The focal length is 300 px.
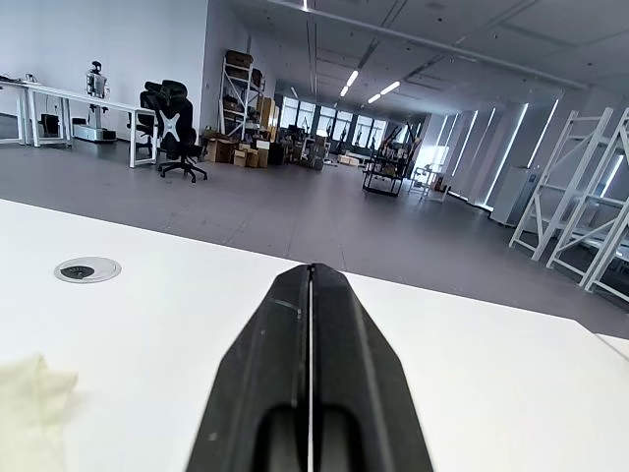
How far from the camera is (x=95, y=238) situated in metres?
0.386

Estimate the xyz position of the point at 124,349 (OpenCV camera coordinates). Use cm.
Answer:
(-15.0, 7.7, 23.6)

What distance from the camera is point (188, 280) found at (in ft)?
1.120

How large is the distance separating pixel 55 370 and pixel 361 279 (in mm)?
350

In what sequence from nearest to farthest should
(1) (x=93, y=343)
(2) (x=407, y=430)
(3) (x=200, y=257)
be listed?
(2) (x=407, y=430) < (1) (x=93, y=343) < (3) (x=200, y=257)

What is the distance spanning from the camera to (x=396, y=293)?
43.1 centimetres

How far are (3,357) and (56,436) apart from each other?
0.081m

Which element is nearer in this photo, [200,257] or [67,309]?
[67,309]

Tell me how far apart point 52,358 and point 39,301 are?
0.083 m

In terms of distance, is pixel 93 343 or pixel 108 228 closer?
pixel 93 343

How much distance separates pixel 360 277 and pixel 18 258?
40.8cm

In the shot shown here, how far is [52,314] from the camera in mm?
253

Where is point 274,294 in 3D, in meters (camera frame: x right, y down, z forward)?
(-0.010, 0.010, 0.073)

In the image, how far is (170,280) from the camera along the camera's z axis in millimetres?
334

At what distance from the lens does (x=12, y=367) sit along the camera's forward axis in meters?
0.194

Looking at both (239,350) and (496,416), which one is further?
(496,416)

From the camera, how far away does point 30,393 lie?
0.593 ft

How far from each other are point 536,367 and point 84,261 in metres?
0.526

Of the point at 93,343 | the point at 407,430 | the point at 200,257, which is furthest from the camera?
the point at 200,257

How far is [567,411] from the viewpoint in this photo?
284 mm

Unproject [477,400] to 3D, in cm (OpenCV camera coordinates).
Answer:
(14.8, 13.4, 27.0)

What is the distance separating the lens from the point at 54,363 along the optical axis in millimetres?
207

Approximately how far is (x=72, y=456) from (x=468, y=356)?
347 mm
